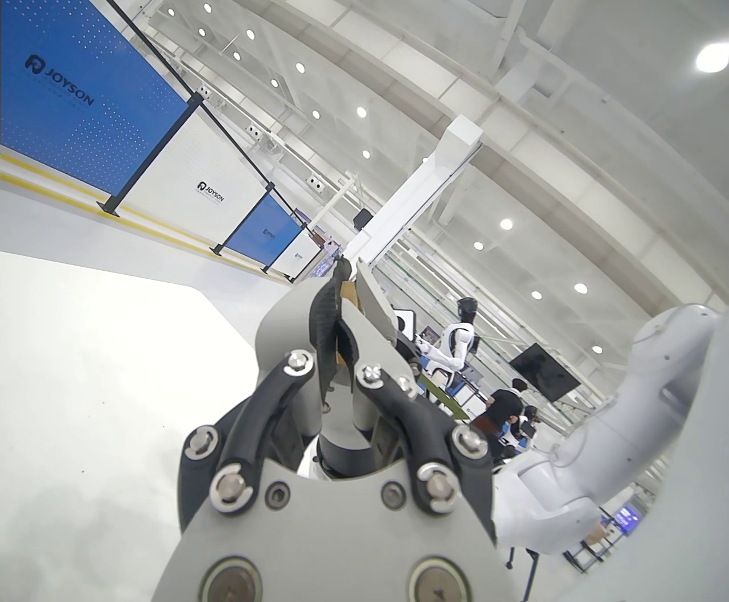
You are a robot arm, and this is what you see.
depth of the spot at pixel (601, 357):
632.7 cm
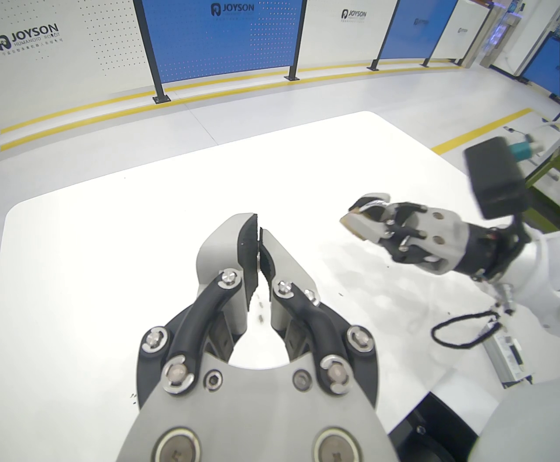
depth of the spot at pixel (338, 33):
225.7 cm
